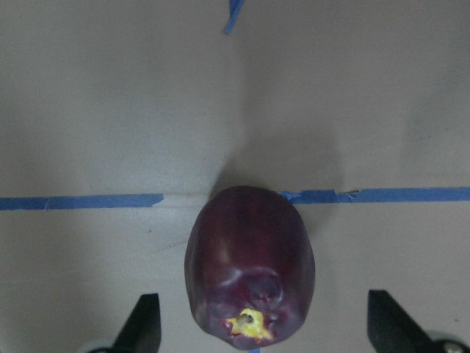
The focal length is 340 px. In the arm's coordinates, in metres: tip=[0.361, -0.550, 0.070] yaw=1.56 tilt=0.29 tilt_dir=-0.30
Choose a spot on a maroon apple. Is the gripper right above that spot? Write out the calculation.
Maroon apple: pixel (250, 264)
Going straight down, the gripper lands at: (261, 299)
Gap right in the picture ≈ -0.005 m
Gap up in the picture ≈ 0.016 m
Picture right, in the arm's axes = (cos(yaw), sin(yaw)) = (cos(1.56), sin(1.56)) = (0.011, 1.000)
Picture up, in the arm's axes = (-sin(yaw), cos(yaw)) = (-1.000, 0.011)
Move = gap right * picture right + gap up * picture up = -0.005 * (0.011, 1.000) + 0.016 * (-1.000, 0.011) = (-0.016, -0.005) m
Target = tip + move = (0.361, -0.550) + (-0.016, -0.005) = (0.345, -0.555) m
Distance to move = sqrt((-0.016)^2 + (-0.005)^2) = 0.017 m
Lined up (within 0.02 m)? 0.017 < 0.02, so yes
